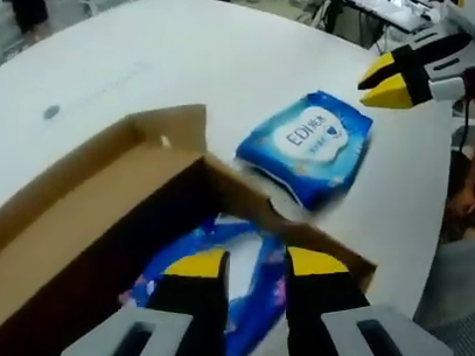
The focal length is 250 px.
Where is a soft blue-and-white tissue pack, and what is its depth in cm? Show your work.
Location: (309, 148)
Endpoints: (274, 116), (354, 175)
Size in the image = sqrt((354 - 274)^2 + (175 - 116)^2) = 99 px
True size ≈ 12.0 cm
Depth = focal length * true size / size in the image = 250 * 12.0 / 99 = 30.3 cm
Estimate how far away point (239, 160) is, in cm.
30.1
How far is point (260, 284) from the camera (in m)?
0.157
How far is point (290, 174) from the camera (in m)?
0.251
